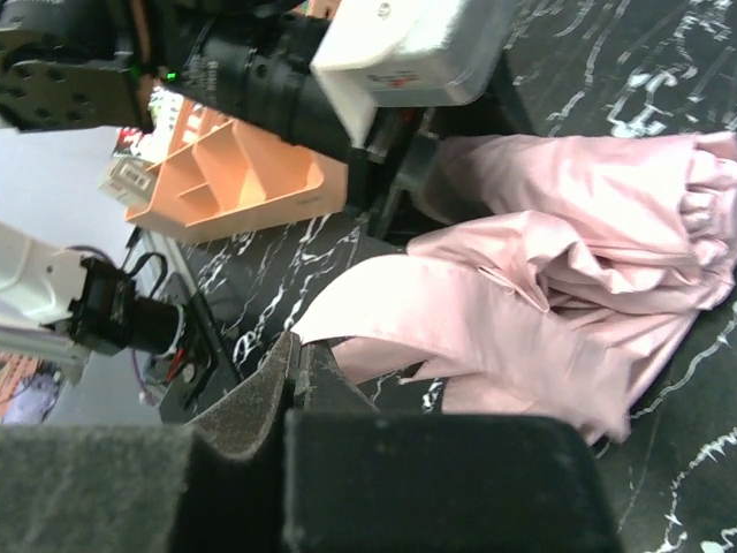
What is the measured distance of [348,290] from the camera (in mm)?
144

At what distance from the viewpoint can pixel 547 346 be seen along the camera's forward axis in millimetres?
184

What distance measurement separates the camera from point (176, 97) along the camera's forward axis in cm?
58.8

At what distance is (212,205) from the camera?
1.778 feet

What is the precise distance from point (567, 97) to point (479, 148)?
9.4 centimetres

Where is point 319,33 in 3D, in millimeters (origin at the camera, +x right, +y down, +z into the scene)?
(-21, -104, 213)

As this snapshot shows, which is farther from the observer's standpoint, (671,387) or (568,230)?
(671,387)

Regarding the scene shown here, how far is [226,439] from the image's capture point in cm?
7.0

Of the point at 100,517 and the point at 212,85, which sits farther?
the point at 212,85

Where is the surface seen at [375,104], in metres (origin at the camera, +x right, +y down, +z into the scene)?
(0.002, -0.057, 0.167)

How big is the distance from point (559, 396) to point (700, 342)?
0.081 m

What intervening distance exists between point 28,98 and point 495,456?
10.25 inches

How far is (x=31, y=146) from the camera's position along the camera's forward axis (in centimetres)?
66.0

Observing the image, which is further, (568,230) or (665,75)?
(665,75)

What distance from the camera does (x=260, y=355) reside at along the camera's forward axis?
0.448 meters

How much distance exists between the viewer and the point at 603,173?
8.09 inches

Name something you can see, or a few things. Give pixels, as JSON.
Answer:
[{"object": "fabric", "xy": [553, 288]}]

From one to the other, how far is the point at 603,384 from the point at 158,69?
0.238m
